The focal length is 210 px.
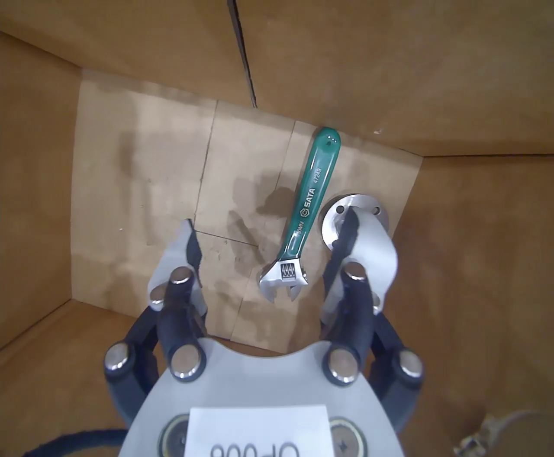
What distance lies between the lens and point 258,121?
162 mm

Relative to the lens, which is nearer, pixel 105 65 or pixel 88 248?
pixel 105 65

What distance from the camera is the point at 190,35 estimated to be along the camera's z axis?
0.239 ft

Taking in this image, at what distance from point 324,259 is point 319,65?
0.153 meters

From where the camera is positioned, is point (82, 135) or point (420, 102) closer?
point (420, 102)

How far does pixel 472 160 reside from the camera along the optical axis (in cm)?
11.8

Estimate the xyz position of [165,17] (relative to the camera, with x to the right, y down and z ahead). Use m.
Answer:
(-0.034, -0.068, 0.064)

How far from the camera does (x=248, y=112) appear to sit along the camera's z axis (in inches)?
6.29

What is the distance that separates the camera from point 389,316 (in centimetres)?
15.9

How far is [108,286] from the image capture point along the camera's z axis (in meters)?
0.201

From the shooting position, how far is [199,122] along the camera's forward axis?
0.532ft

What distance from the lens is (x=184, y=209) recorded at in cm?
18.0

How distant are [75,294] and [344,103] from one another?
29.0 centimetres

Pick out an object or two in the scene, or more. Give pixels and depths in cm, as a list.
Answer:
- round metal flange [332,211]: 16.9 cm
- green-handled wrench [308,202]: 16.6 cm

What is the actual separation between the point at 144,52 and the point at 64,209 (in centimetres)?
16.0

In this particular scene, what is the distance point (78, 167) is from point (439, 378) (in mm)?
301

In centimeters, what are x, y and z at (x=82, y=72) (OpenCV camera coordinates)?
(-14.8, -11.8, 15.2)

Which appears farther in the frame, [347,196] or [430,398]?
[347,196]
